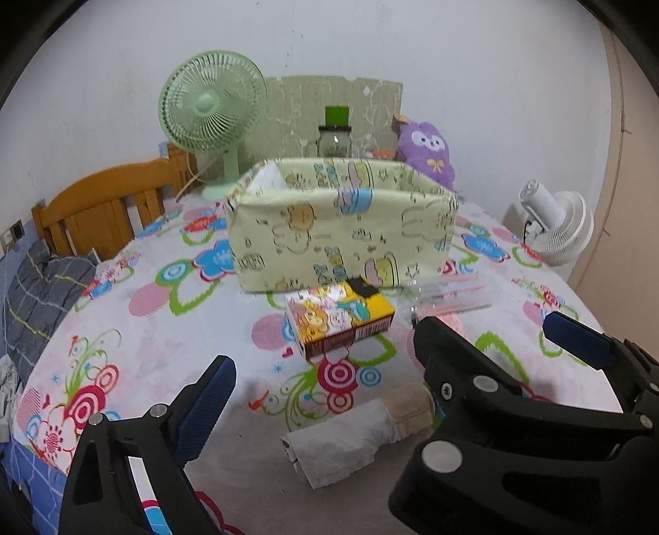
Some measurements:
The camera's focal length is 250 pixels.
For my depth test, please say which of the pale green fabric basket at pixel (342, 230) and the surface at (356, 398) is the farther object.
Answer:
pale green fabric basket at pixel (342, 230)
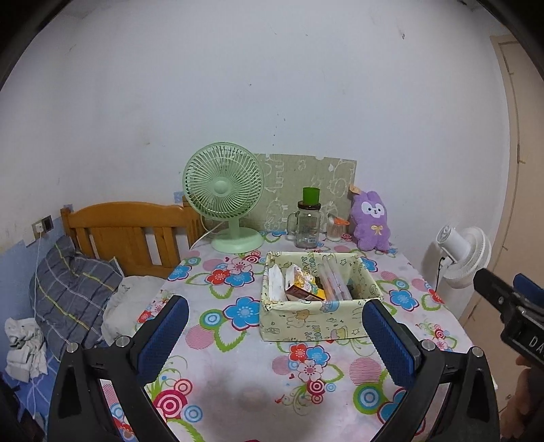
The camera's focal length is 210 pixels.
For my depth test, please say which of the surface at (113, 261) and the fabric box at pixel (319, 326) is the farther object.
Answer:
surface at (113, 261)
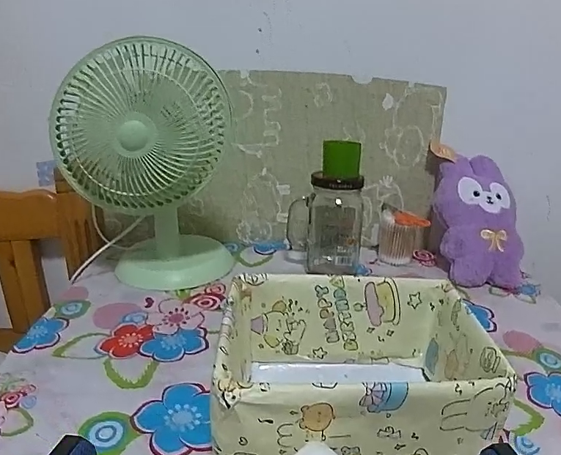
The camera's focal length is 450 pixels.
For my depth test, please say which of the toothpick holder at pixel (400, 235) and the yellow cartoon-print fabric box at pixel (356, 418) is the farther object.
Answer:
toothpick holder
